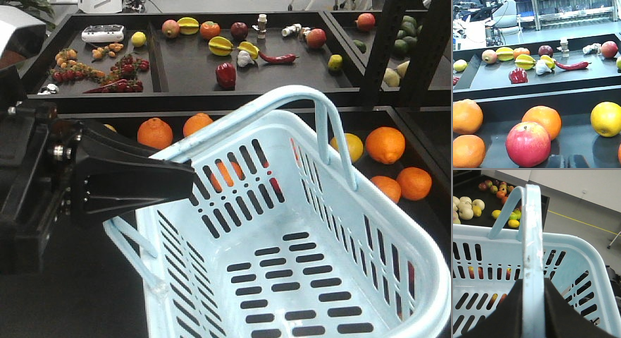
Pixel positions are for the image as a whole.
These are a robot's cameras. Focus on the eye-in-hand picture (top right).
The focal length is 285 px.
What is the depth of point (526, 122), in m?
0.634
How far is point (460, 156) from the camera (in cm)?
58.9
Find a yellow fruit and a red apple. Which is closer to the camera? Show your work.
Yellow fruit: pixel (608, 118), depth ~ 65.9 cm
Red apple: pixel (528, 143), depth ~ 57.7 cm
Depths: 57.7 < 65.9
Answer: red apple
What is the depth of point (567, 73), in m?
1.226
